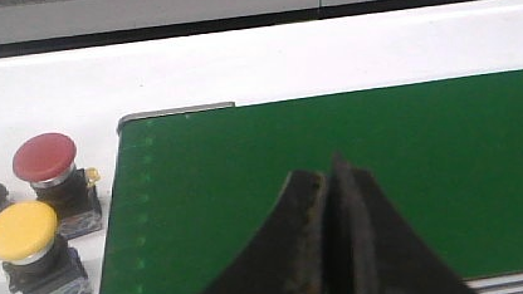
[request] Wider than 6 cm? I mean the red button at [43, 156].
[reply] no
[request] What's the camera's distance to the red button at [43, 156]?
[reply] approx. 39.3 cm
